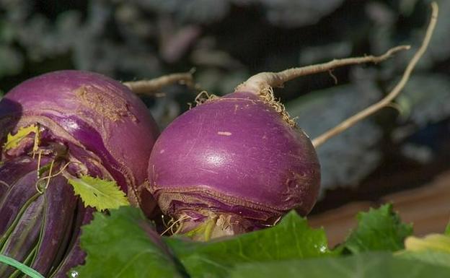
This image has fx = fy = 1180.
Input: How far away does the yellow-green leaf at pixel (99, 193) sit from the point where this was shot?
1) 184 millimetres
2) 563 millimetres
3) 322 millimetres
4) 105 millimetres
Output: 2
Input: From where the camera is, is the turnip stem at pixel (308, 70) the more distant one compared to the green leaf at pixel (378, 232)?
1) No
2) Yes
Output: 2
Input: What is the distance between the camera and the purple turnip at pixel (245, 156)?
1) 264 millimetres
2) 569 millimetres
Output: 2
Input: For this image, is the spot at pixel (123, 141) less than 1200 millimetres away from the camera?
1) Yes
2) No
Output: 1
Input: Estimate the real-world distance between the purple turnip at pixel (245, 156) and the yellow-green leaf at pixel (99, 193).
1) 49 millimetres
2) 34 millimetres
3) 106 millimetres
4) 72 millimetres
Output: 4
